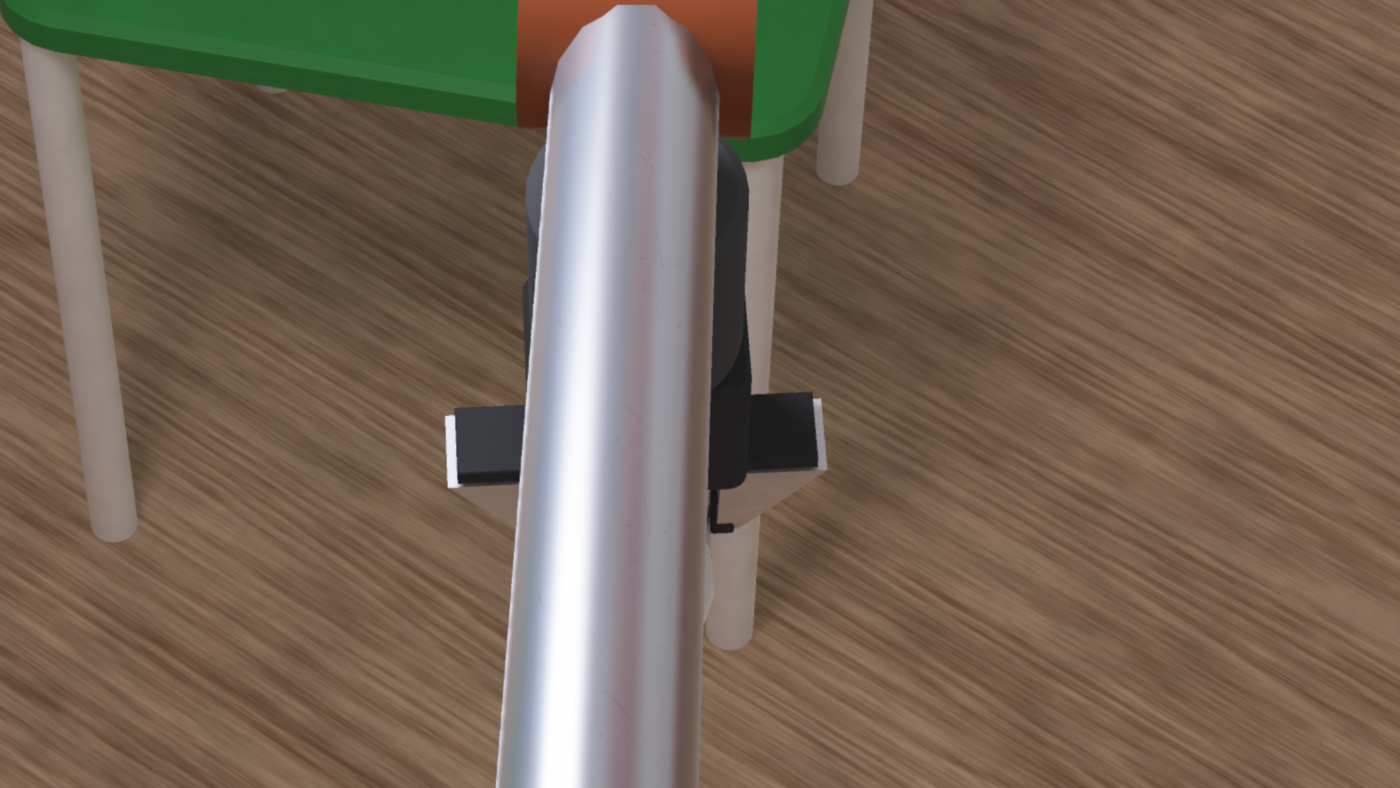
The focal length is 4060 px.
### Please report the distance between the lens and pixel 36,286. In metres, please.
roughly 2.58 m

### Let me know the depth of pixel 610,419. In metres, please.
roughly 0.86 m

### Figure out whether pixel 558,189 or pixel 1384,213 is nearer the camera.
pixel 558,189

